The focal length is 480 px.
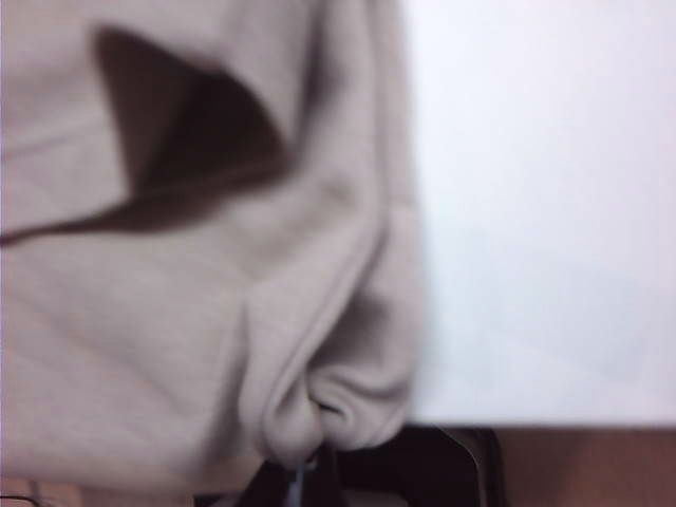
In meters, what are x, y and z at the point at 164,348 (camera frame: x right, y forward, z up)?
(-0.041, 0.111, -0.022)

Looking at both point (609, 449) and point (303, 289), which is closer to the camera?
point (303, 289)

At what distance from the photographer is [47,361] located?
12.7cm

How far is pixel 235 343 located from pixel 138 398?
0.102 feet

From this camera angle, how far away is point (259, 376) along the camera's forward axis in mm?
93

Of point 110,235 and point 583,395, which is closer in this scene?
point 583,395

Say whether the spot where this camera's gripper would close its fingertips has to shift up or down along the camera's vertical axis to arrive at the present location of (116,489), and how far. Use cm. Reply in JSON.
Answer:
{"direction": "down", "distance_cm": 2.2}

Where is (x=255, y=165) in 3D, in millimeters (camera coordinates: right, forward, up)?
(-19, 104, 19)

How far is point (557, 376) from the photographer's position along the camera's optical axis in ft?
0.32

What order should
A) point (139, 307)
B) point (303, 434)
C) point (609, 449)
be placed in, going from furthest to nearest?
1. point (609, 449)
2. point (139, 307)
3. point (303, 434)

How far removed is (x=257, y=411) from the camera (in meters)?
0.09

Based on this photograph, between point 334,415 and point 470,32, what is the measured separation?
0.267 ft

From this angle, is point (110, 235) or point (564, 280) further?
point (110, 235)

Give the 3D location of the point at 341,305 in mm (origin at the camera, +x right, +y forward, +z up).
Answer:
(0, 94, -11)

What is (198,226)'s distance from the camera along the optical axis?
0.11 meters

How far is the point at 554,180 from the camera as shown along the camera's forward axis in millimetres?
94

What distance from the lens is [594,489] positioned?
0.79 metres

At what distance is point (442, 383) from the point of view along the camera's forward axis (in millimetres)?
104

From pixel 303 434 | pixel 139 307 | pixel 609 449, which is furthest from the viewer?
pixel 609 449

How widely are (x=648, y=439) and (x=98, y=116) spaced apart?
906 millimetres

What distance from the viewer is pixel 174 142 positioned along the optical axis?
4.05 inches

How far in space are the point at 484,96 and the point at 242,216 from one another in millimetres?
57

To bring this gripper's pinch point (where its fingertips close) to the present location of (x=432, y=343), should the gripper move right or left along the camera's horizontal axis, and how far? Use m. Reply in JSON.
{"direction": "right", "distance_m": 0.028}

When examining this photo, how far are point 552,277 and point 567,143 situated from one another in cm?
2.6

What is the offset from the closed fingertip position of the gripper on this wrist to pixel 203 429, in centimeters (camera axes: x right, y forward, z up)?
(-2.2, 1.1, -0.2)

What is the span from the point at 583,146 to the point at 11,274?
14.2 cm

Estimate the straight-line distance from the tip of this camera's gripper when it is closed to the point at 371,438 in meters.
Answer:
0.01
